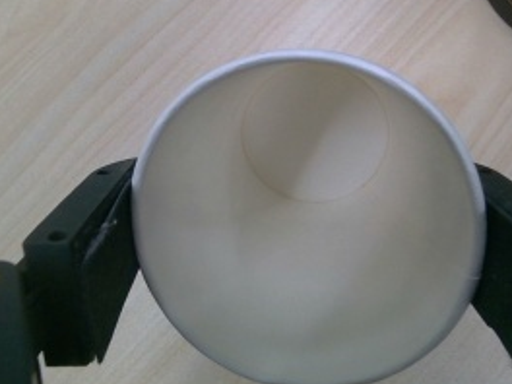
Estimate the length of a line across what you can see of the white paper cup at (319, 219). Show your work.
True size ≈ 6.5 cm
Opposite edges: (134, 219), (483, 219)
Size in the image = 483 - 134 = 349 px
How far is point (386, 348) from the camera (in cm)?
8.2
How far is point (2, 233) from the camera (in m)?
0.187
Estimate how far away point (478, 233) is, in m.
0.075
